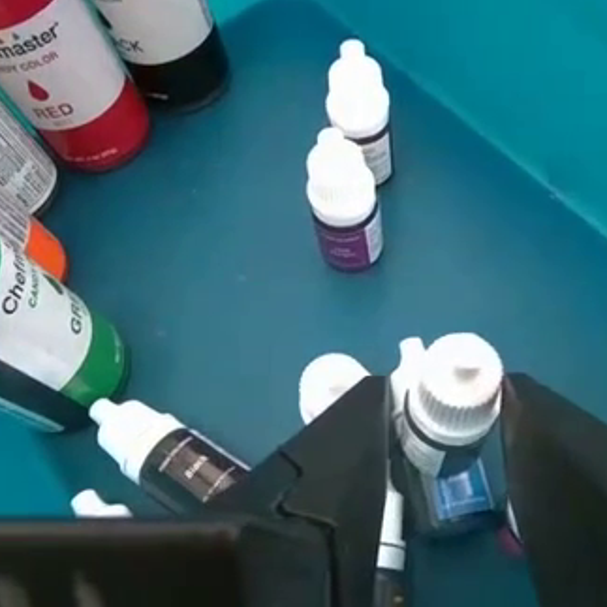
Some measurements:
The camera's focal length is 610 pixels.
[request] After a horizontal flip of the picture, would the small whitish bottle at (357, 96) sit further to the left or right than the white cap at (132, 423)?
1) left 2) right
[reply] 1
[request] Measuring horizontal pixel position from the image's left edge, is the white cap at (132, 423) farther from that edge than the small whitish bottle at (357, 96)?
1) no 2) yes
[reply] 1
